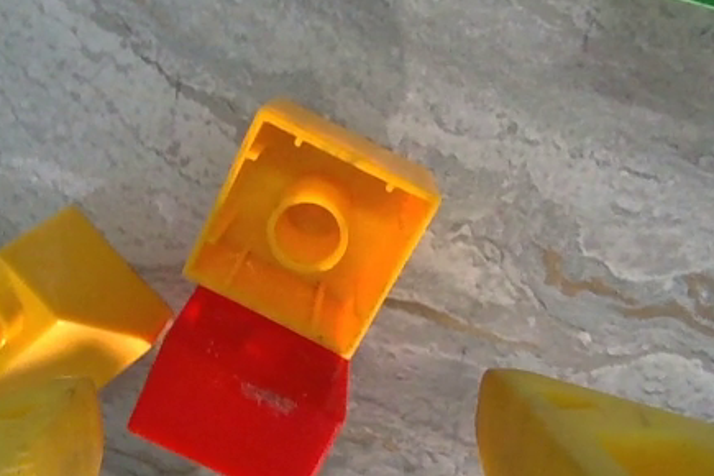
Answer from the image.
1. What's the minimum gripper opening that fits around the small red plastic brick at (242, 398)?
0.031 meters
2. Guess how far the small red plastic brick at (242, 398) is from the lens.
0.101 meters
